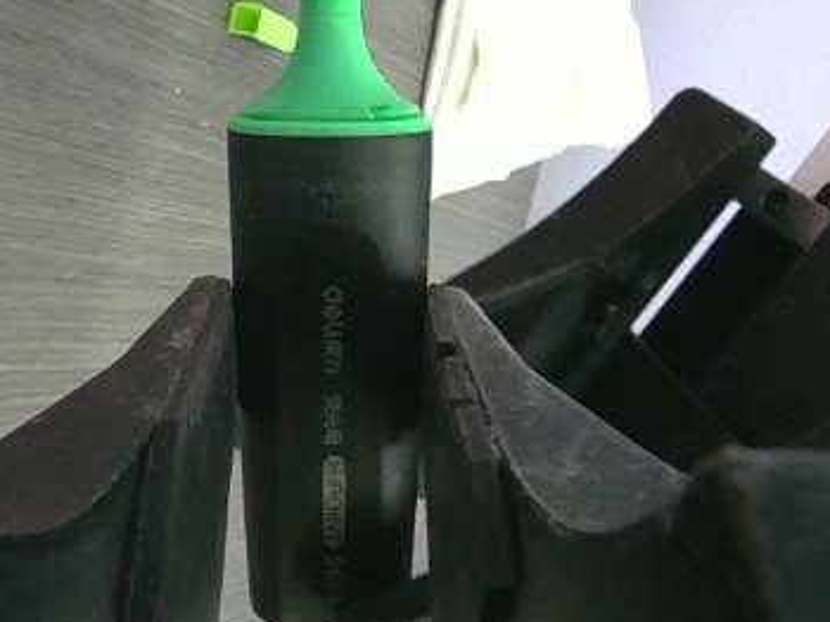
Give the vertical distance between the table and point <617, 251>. 17.0 centimeters
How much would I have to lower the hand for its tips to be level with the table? 14.4 centimeters
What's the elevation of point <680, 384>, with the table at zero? 18.6 centimeters
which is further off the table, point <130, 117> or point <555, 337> point <555, 337>
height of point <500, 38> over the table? 2.5 centimeters
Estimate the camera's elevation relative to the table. 21.0 centimeters
